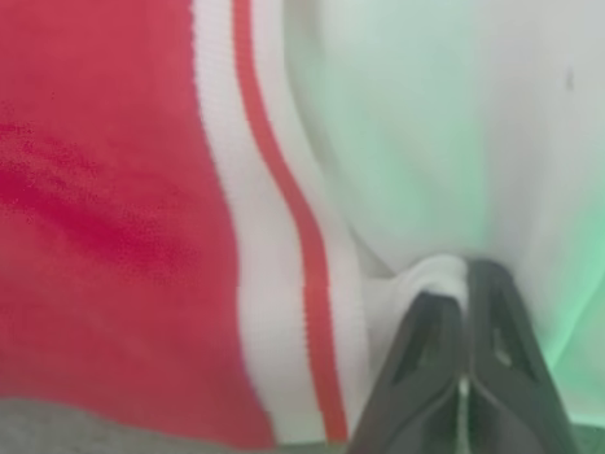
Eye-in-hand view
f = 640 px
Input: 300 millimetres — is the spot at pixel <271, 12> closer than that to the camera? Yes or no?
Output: yes
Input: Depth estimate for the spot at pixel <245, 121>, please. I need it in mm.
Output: 112 millimetres
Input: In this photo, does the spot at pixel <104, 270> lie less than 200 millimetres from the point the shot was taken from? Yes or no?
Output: yes
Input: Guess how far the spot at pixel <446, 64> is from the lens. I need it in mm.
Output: 97 millimetres
